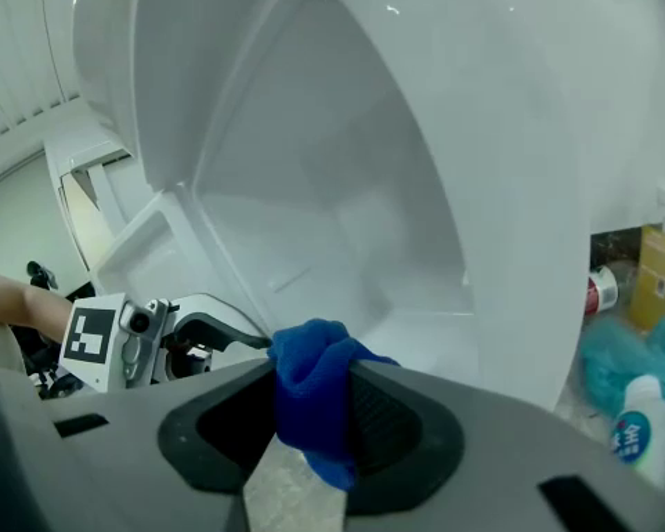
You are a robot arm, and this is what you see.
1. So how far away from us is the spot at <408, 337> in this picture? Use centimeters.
~27.9 cm.
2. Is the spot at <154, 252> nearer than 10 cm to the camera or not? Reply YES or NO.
NO.
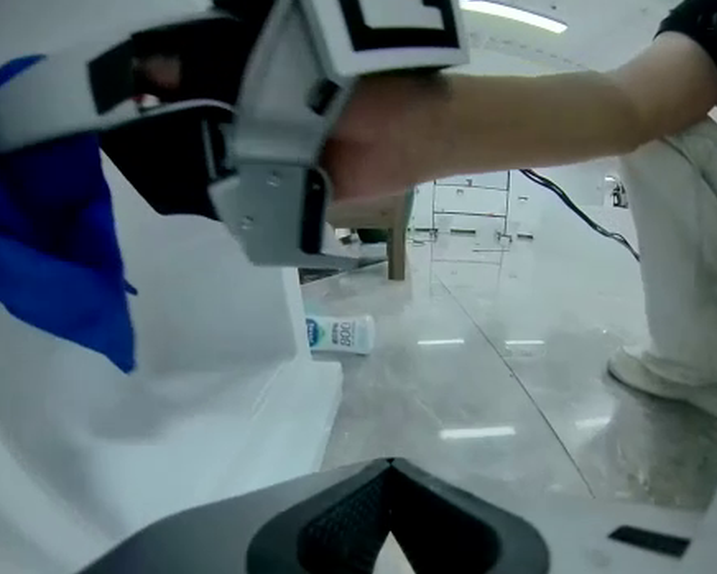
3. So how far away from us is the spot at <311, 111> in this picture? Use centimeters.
~9.3 cm.
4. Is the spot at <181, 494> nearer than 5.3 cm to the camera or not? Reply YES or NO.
NO.
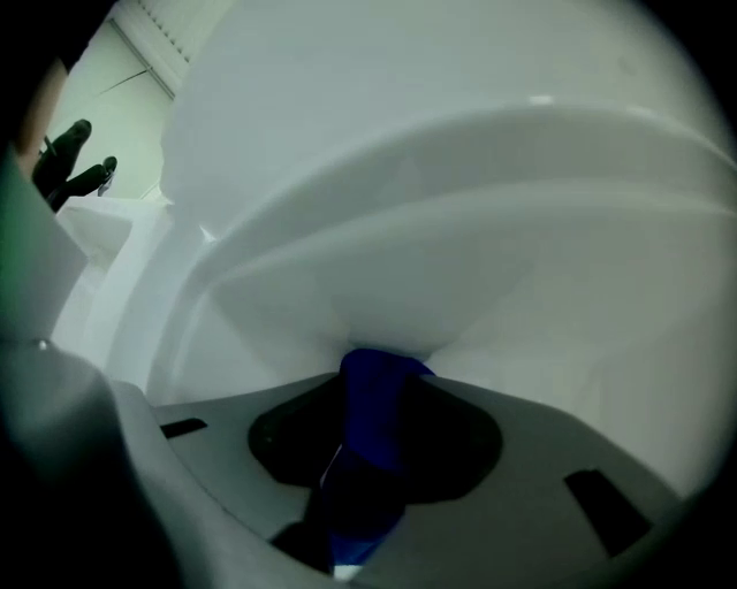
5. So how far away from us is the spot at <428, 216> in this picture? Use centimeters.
~7.8 cm.
